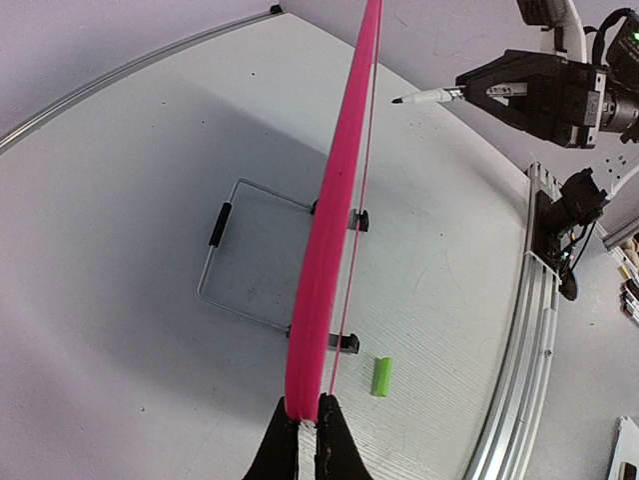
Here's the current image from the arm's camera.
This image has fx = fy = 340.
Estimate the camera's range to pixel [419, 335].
376 mm
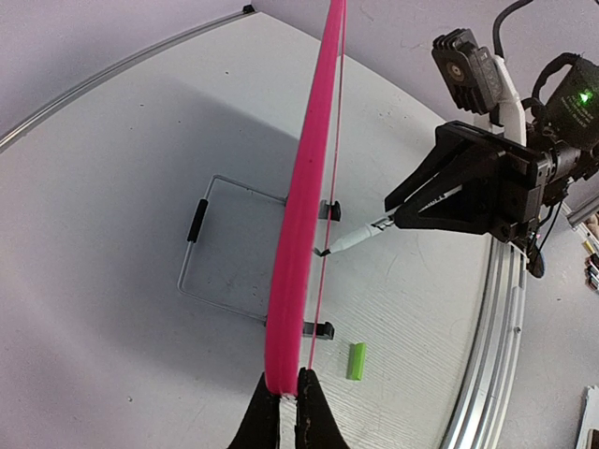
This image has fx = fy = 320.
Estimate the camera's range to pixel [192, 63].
517 mm
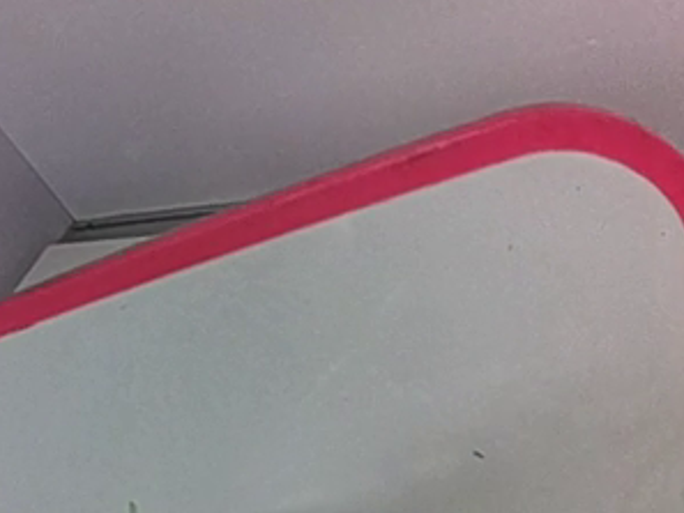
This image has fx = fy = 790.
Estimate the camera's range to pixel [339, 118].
626 mm
